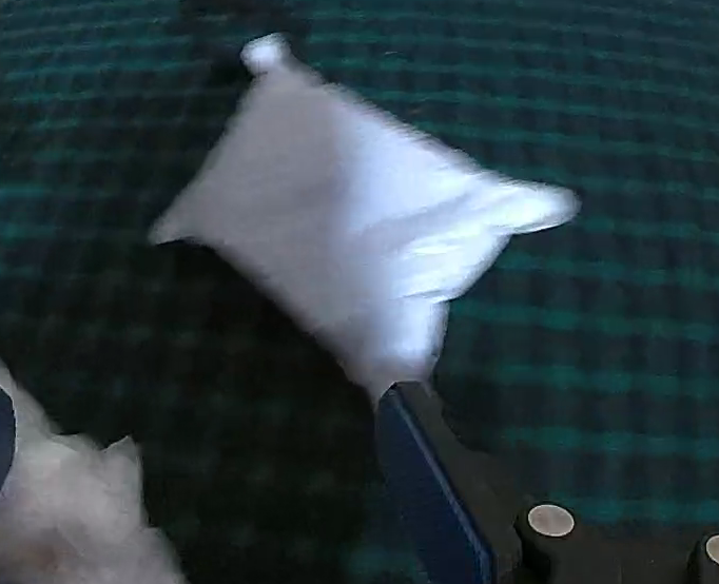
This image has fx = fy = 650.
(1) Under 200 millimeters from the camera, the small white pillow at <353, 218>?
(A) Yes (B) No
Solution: (A) Yes
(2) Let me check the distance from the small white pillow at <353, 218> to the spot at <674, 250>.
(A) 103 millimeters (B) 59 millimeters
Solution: (A) 103 millimeters
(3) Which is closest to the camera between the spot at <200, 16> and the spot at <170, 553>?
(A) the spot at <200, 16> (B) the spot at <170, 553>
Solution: (B) the spot at <170, 553>
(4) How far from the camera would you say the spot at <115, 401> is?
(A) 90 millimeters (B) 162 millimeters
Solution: (B) 162 millimeters
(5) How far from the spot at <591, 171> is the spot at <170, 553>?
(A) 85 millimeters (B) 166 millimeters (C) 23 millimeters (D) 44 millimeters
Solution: (B) 166 millimeters
